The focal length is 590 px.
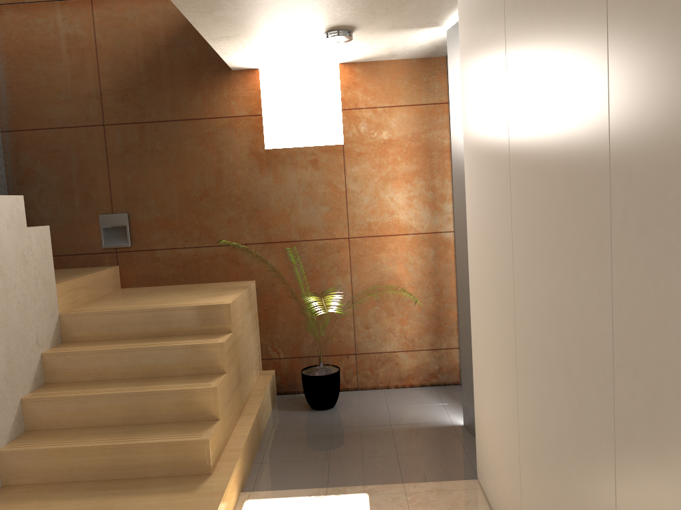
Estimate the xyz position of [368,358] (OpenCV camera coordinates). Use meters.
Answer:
(0.22, 0.82, 4.63)

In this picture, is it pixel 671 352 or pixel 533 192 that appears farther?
pixel 533 192

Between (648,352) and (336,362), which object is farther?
(336,362)

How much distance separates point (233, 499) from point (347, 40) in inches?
106

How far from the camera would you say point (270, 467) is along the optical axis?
134 inches

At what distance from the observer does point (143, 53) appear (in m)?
4.42

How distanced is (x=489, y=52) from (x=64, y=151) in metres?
3.47

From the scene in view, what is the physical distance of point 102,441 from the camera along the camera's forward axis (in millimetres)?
2939

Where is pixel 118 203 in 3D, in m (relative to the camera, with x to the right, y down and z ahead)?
(-1.70, -0.40, 4.53)

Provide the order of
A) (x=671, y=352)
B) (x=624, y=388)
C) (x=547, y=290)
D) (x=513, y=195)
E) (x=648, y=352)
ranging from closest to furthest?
(x=671, y=352) < (x=648, y=352) < (x=624, y=388) < (x=547, y=290) < (x=513, y=195)

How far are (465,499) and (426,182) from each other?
239cm

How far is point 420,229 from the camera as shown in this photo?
4528 mm

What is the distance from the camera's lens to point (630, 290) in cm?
125

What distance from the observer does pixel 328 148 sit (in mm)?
4477

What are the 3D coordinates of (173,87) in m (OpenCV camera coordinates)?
(-1.26, -1.27, 4.44)

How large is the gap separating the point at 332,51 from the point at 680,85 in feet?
10.8

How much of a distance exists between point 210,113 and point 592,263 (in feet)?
11.8

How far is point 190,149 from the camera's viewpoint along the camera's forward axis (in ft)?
14.7

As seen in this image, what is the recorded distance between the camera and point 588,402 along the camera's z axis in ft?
4.99

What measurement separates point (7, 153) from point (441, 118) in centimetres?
331

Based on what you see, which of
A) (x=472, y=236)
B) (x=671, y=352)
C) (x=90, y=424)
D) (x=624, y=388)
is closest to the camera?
(x=671, y=352)

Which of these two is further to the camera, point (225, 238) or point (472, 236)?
point (225, 238)

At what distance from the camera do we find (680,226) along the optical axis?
105cm
